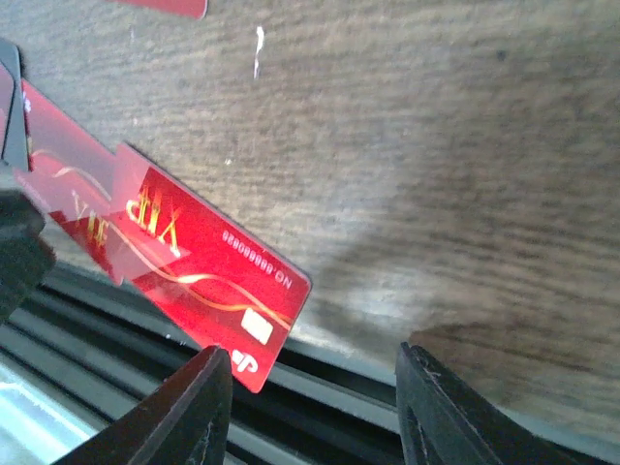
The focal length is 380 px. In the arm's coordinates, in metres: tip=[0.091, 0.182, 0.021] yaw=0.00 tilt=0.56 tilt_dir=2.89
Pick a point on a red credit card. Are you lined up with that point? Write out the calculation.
Red credit card: at (231, 293)
Going straight down, the gripper lands at: (340, 342)
Offset right in the image: about -0.039 m
Offset up in the image: about 0.006 m
Image right, in the arm's axes = (cos(yaw), sin(yaw)) = (cos(0.00), sin(0.00)) = (1.000, 0.000)
Image up, in the arm's axes = (-sin(yaw), cos(yaw)) = (0.000, 1.000)
Move = offset right * image right + offset up * image up = -0.039 * (1.000, 0.000) + 0.006 * (0.000, 1.000) = (-0.039, 0.006) m
New position = tip + move = (0.091, 0.182) + (-0.039, 0.006) = (0.052, 0.188) m
Length of the move = sqrt((-0.039)^2 + 0.006^2) = 0.039 m
Lined up (within 0.02 m)? 0.039 >= 0.02, so no
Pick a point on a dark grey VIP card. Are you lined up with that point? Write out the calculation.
Dark grey VIP card: at (15, 142)
Going straight down, the gripper lands at: (340, 342)
Offset right in the image: about -0.163 m
Offset up in the image: about 0.051 m
Image right, in the arm's axes = (cos(yaw), sin(yaw)) = (cos(0.00), sin(0.00)) = (1.000, 0.000)
Image up, in the arm's axes = (-sin(yaw), cos(yaw)) = (0.000, 1.000)
Move = offset right * image right + offset up * image up = -0.163 * (1.000, 0.000) + 0.051 * (0.000, 1.000) = (-0.163, 0.051) m
New position = tip + move = (0.091, 0.182) + (-0.163, 0.051) = (-0.072, 0.233) m
Length of the move = sqrt((-0.163)^2 + 0.051^2) = 0.171 m
Lined up (within 0.02 m)? 0.171 >= 0.02, so no
